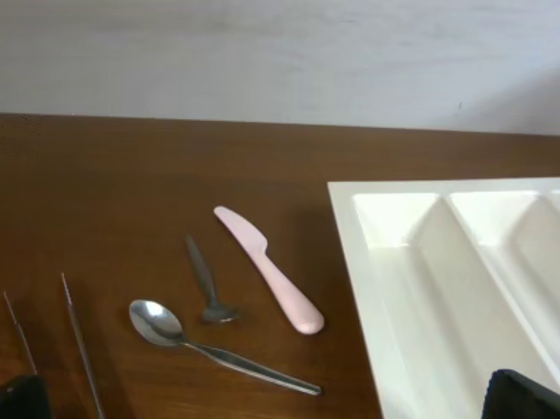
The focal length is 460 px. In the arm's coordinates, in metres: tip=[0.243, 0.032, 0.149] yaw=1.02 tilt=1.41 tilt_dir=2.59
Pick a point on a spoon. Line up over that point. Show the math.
Spoon: pixel (157, 324)
Going straight down, the gripper lands: below the picture
Offset right in the picture ≈ -0.081 m
Offset up in the picture ≈ 0.171 m
Picture right, in the arm's axes = (cos(yaw), sin(yaw)) = (cos(1.02), sin(1.02)) = (0.523, 0.852)
Picture up, in the arm's axes = (-sin(yaw), cos(yaw)) = (-0.852, 0.523)
Move = offset right · picture right + offset up · picture up = -0.081 · (0.523, 0.852) + 0.171 · (-0.852, 0.523) = (-0.188, 0.020) m
Goal = tip + move = (0.243, 0.032) + (-0.188, 0.020) = (0.055, 0.052) m
Distance to move = √((-0.188)² + 0.020²) = 0.189 m
Lined up to begin with (within 0.02 m)? 0.189 ≥ 0.02, so no
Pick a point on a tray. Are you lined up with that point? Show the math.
Tray: pixel (491, 287)
Going straight down, the gripper lands: below the picture
Offset right in the picture ≈ 0.143 m
Offset up in the picture ≈ 0.165 m
Picture right, in the arm's axes = (cos(yaw), sin(yaw)) = (cos(1.02), sin(1.02)) = (0.523, 0.852)
Picture up, in the arm's axes = (-sin(yaw), cos(yaw)) = (-0.852, 0.523)
Move = offset right · picture right + offset up · picture up = 0.143 · (0.523, 0.852) + 0.165 · (-0.852, 0.523) = (-0.066, 0.208) m
Goal = tip + move = (0.243, 0.032) + (-0.066, 0.208) = (0.177, 0.240) m
Distance to move = √((-0.066)² + 0.208²) = 0.218 m
Lined up (within 0.02 m)? 0.218 ≥ 0.02, so no
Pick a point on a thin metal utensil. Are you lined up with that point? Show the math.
Thin metal utensil: pixel (20, 333)
Going straight down, the gripper lands: below the picture
Offset right in the picture ≈ -0.177 m
Offset up in the picture ≈ 0.165 m
Picture right, in the arm's axes = (cos(yaw), sin(yaw)) = (cos(1.02), sin(1.02)) = (0.523, 0.852)
Picture up, in the arm's axes = (-sin(yaw), cos(yaw)) = (-0.852, 0.523)
Move = offset right · picture right + offset up · picture up = -0.177 · (0.523, 0.852) + 0.165 · (-0.852, 0.523) = (-0.233, -0.065) m
Goal = tip + move = (0.243, 0.032) + (-0.233, -0.065) = (0.010, -0.033) m
Distance to move = √((-0.233)² + (-0.065)²) = 0.242 m
Lined up (within 0.02 m)? 0.242 ≥ 0.02, so no
